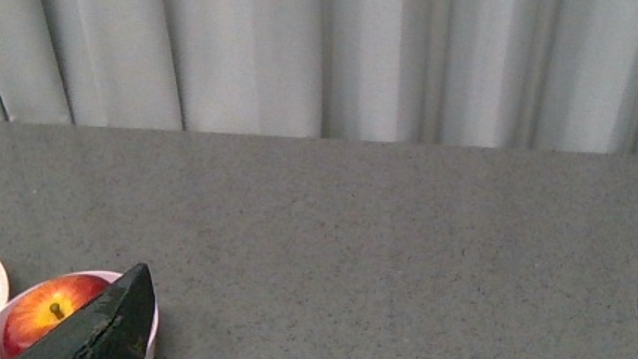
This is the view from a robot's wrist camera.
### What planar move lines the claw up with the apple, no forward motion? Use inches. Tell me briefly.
Correction is 7.6 in to the left and 8.5 in down.

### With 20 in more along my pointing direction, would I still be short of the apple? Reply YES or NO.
NO

